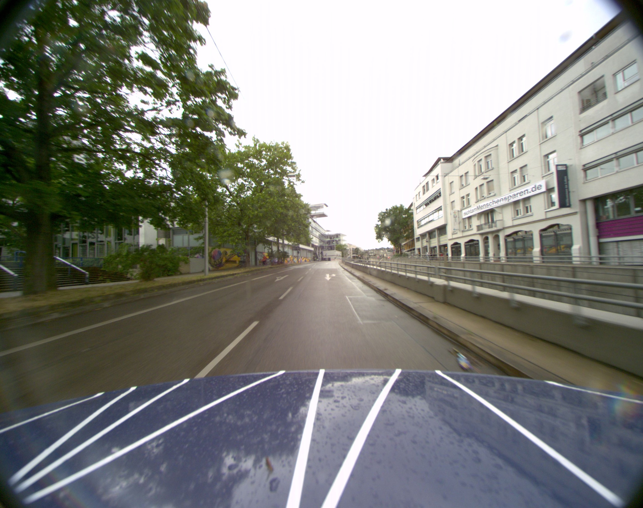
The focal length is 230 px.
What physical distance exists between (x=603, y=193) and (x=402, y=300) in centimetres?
2347

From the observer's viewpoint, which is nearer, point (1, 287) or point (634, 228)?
point (1, 287)

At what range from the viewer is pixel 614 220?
18.2 m

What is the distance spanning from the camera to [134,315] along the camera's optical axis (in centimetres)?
709

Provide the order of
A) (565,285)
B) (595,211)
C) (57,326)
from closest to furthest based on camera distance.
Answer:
1. (57,326)
2. (565,285)
3. (595,211)

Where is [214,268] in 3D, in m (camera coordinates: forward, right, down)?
(28.90, -13.88, 1.46)

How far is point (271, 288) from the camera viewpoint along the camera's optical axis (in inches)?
479

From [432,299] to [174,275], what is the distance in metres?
24.8

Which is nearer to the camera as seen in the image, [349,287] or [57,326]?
[57,326]

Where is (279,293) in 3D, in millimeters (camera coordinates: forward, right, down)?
(10586, -2005, 1709)

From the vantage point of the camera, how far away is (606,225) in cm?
1863

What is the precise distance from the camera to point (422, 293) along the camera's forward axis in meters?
7.53

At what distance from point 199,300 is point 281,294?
332cm

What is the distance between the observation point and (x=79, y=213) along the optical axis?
9.67 metres

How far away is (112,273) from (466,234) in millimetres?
44455

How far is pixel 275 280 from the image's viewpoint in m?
16.1

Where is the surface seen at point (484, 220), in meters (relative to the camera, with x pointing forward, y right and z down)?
(31.50, 22.52, -4.95)

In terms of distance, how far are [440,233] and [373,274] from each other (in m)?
36.9

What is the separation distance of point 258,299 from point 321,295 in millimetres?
2606

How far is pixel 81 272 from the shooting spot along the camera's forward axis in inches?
726

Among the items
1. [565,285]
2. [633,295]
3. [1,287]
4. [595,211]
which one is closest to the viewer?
[633,295]

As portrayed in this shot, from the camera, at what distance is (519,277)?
1305 centimetres
